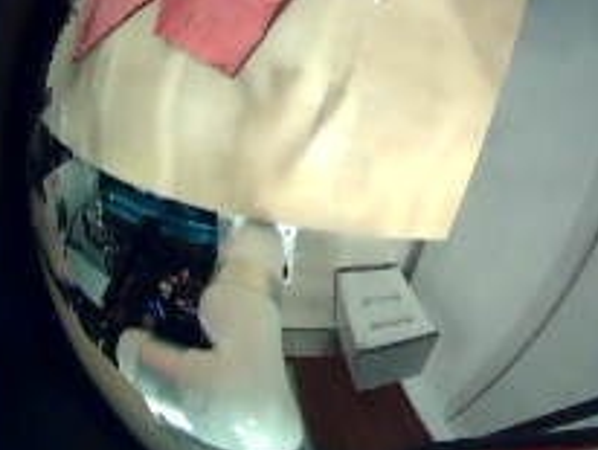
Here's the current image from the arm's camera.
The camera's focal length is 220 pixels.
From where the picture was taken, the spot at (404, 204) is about 334 millimetres away.
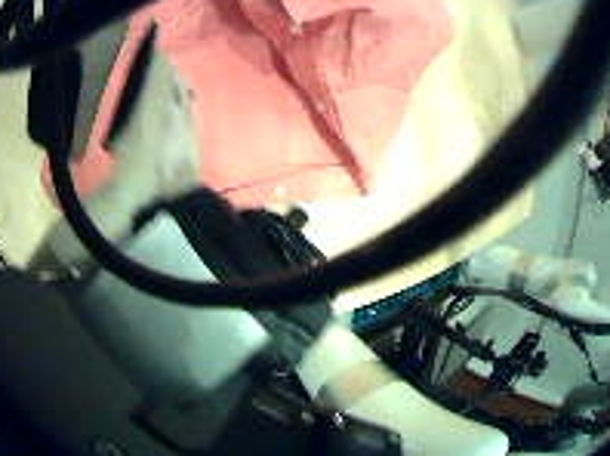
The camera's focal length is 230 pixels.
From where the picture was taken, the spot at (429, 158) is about 307 millimetres away.
